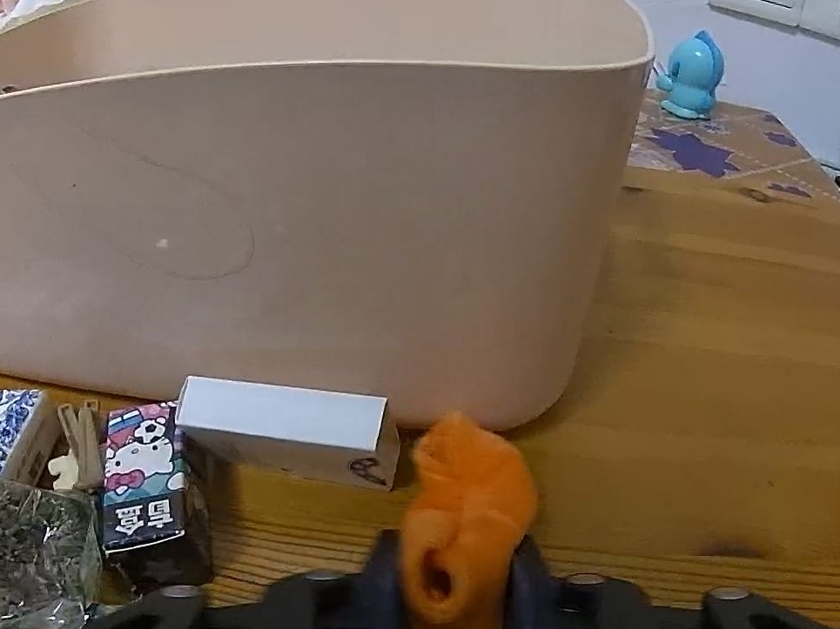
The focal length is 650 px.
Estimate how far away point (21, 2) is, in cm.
35.8
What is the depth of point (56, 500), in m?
0.148
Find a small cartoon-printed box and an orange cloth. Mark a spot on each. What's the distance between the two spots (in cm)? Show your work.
Small cartoon-printed box: at (157, 538), depth: about 14.6 cm
Orange cloth: at (471, 514), depth: about 13.5 cm
Difference across the image: about 7.7 cm
Depth difference = 14.6 - 13.5 = 1.1 cm
Straight-line distance = sqrt(difference across the image^2 + depth difference^2) = sqrt(7.7^2 + 1.1^2) = 7.8 cm
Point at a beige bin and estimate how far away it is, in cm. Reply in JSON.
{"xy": [321, 177], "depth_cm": 13.2}
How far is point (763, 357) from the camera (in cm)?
24.2
